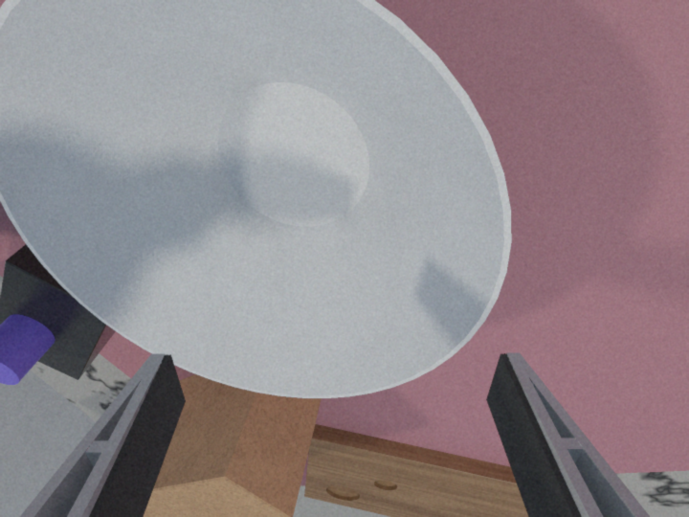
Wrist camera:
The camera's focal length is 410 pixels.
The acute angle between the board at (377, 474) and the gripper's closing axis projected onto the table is 5 deg.
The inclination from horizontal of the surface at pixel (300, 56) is 54 deg.
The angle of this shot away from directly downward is 41 deg.
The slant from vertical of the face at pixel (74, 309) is 90 deg.
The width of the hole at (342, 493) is 0.029m.
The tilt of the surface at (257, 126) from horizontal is 0 deg.
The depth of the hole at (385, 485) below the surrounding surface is 0.003m.
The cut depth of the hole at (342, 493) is 0.003m.
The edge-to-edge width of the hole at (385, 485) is 0.018m.
